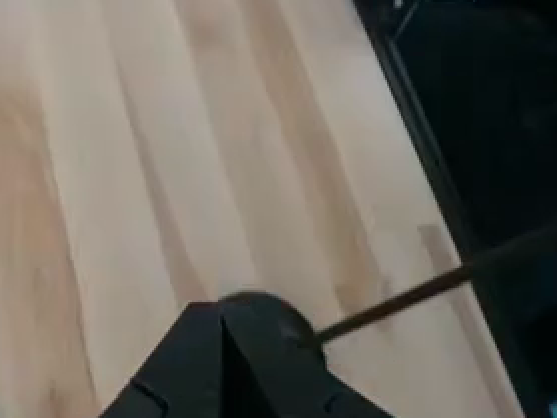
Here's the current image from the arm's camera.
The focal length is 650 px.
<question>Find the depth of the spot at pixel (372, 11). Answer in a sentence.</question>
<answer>The z-distance from the camera to the spot at pixel (372, 11) is 45.4 centimetres.</answer>
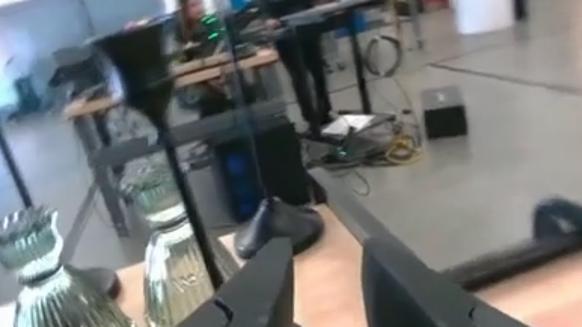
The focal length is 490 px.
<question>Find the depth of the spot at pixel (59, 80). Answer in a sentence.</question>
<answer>The z-distance from the camera to the spot at pixel (59, 80) is 286.0 centimetres.</answer>
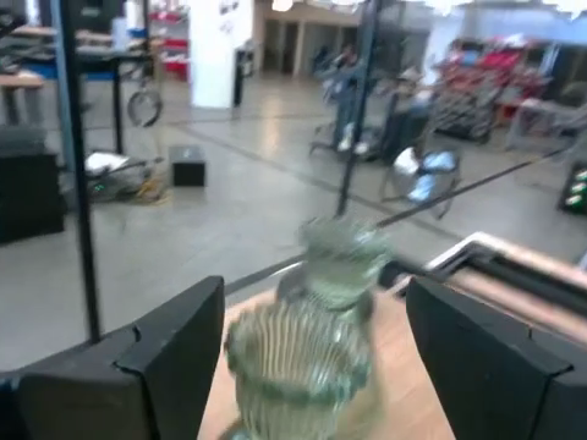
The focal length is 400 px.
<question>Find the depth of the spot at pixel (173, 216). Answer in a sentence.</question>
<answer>The z-distance from the camera to the spot at pixel (173, 216) is 268.8 centimetres.</answer>
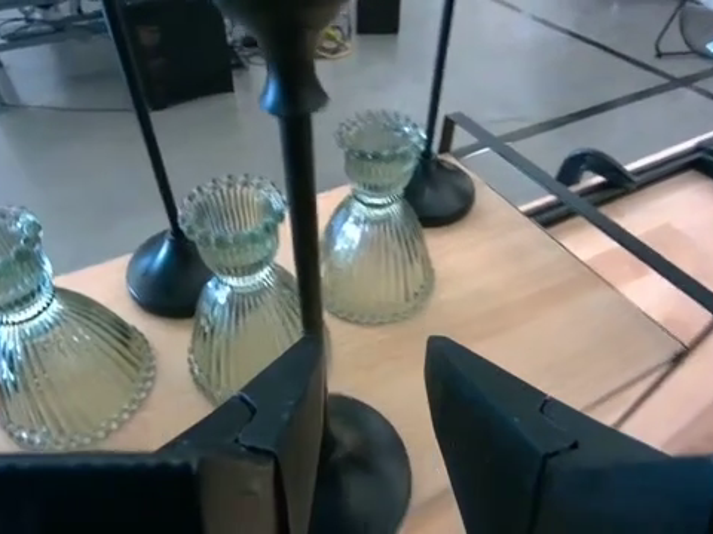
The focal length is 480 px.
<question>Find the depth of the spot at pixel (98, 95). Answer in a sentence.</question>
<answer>The z-distance from the camera to the spot at pixel (98, 95) is 246.8 centimetres.</answer>
